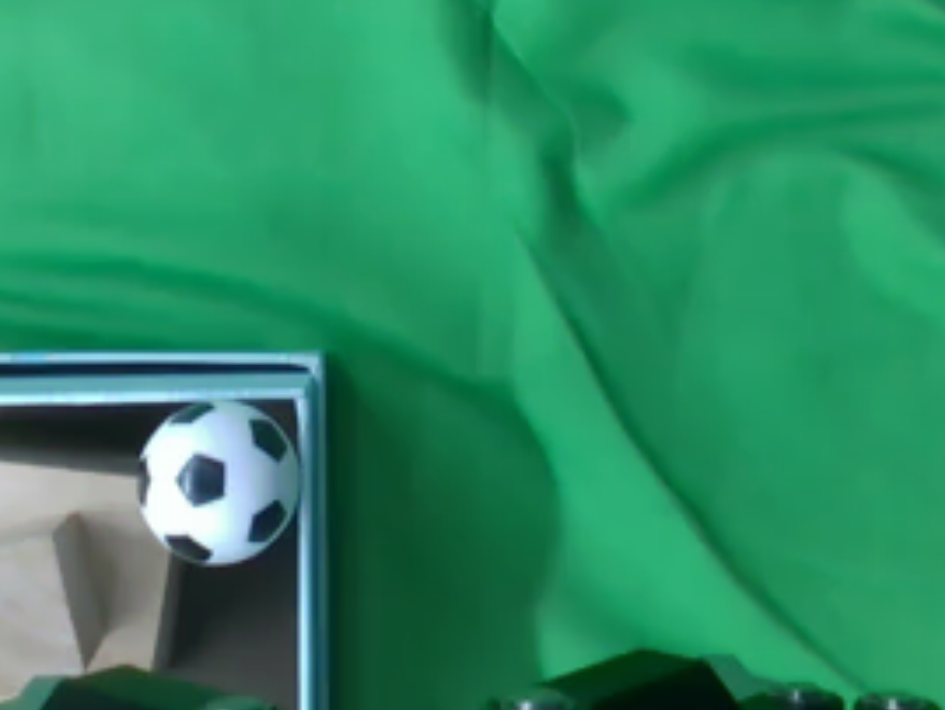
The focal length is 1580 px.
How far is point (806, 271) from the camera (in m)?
0.423
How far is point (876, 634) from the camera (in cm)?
42.1
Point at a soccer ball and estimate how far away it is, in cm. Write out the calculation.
Pixel: (218, 463)
Opposite edges: (138, 484), (299, 484)
Span in pixels = 299 - 138 = 161 px
Physical span ≈ 3.4 cm
Distance from the camera = focal length * physical span / span in pixels = 1580 * 3.4 / 161 = 33.4 cm
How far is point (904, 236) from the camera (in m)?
0.424
